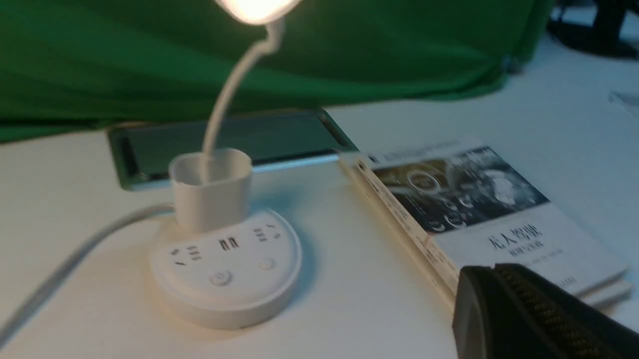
Please tell me the depth of the surface at <296, 202> as seen from the camera. (Unit: millimetres) Roughly is fine. Leave out the unit.
484
Give me the range from the camera to the surface at <609, 307>. (Unit: millimetres) Roughly is fine. Leave out the unit.
404
Estimate the extra distance from the camera to the surface at <539, 196> compared with the surface at <202, 344>. (Unit: millimetres) Roughly is fine. Leave out the unit.
105
For this image, determine the depth of the surface at <283, 253>. (Unit: millimetres) Roughly is fine. Leave out the unit.
399
So how far away from us is the surface at <509, 140> in this picture (millimetres)? Roughly is fine. Leave out the unit.
603
Q: distance between the surface at <202, 344> and the surface at <296, 202> (millimetres)? Roughly is fine. Leave out the unit.
179
What's the 3D distance the surface at <509, 140> to the surface at <609, 307> (millimetres)? Roughly is fine. Leave out the unit.
261
Depth to the surface at <22, 139>, please. (Unit: millimetres) Roughly is fine. Leave out the unit.
481
